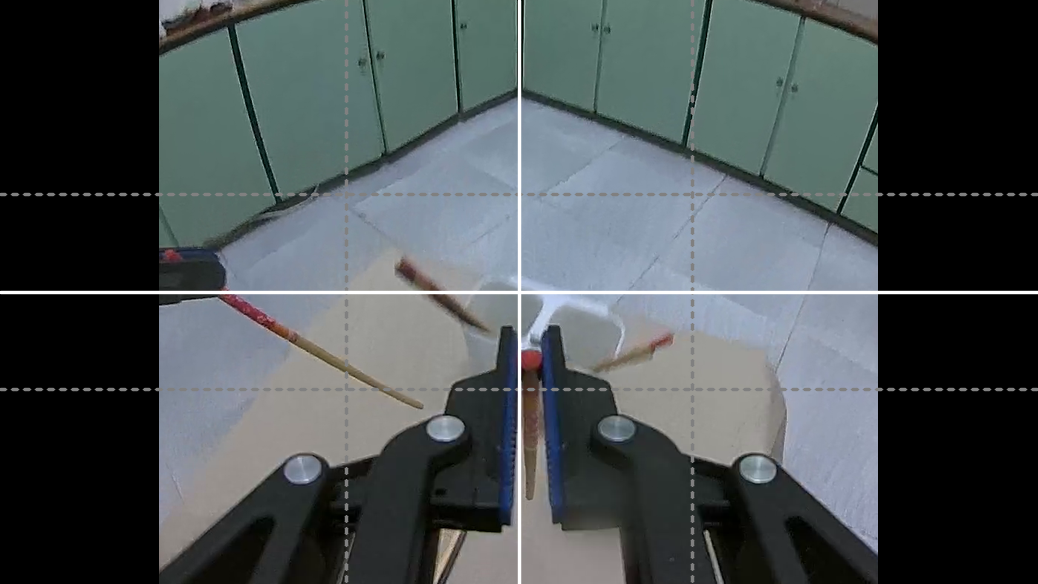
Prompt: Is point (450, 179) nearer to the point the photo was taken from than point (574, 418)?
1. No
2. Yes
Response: 1

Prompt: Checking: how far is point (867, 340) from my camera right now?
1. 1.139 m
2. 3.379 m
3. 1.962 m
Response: 1

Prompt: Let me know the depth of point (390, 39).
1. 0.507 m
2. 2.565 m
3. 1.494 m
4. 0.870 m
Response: 3

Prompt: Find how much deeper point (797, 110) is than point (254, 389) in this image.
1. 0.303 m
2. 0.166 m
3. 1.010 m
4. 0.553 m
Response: 1

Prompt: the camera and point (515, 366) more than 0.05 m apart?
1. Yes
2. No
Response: 1

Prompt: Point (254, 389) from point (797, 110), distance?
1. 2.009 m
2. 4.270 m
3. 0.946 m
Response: 1

